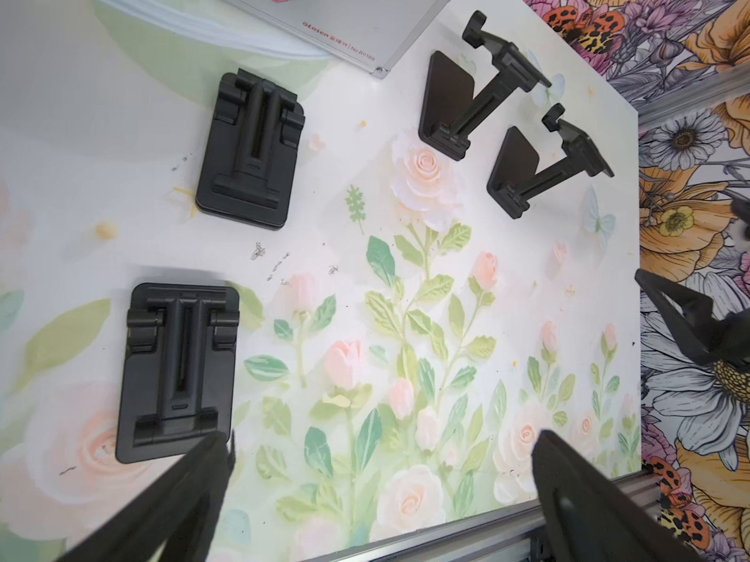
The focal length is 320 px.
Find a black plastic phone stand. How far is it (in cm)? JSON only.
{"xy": [258, 114], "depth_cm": 26.0}
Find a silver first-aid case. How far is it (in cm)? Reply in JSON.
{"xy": [368, 32], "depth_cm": 29.4}
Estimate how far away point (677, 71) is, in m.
0.635
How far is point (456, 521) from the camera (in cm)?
36.5
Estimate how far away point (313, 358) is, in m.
0.293
